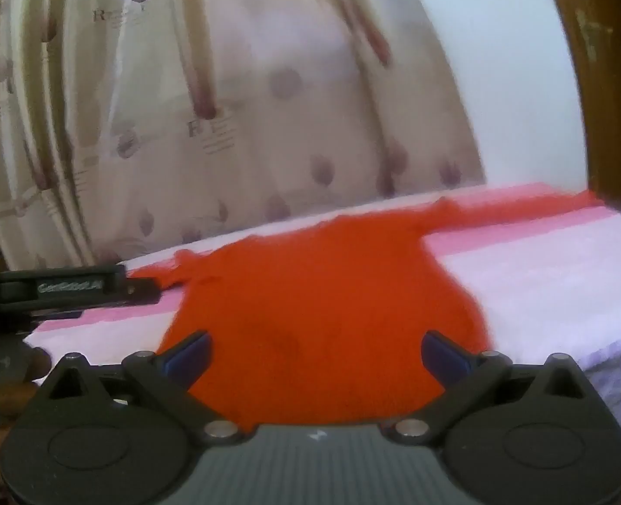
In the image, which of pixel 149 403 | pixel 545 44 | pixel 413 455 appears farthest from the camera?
pixel 545 44

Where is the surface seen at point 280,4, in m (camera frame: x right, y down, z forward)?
(-0.073, -0.576, 0.590)

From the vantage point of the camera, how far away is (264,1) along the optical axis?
590 millimetres

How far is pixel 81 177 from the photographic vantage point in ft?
2.52

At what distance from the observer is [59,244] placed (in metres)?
0.89

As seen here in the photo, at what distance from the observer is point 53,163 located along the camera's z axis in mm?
770

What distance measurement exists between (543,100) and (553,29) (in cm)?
23.1

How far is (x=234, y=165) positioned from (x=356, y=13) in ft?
1.51

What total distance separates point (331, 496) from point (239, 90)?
2.520 ft

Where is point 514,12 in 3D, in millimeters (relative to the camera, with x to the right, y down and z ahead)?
(519, -617, 532)

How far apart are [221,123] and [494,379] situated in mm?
760

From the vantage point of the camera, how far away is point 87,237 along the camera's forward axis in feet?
2.75

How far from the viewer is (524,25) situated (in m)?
0.54

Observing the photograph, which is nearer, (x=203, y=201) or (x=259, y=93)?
(x=259, y=93)

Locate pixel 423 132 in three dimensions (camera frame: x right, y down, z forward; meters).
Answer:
(0.252, -0.269, 0.665)

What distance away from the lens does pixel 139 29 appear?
633mm

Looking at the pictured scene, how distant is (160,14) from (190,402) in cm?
93.8

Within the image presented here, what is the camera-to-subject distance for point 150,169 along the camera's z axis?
0.76m

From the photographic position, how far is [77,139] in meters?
0.73

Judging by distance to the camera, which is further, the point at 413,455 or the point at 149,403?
the point at 149,403

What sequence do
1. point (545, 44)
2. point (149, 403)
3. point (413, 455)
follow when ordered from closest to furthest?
point (413, 455) → point (149, 403) → point (545, 44)

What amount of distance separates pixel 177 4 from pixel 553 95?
99.3 cm

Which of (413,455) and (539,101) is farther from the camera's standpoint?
(539,101)
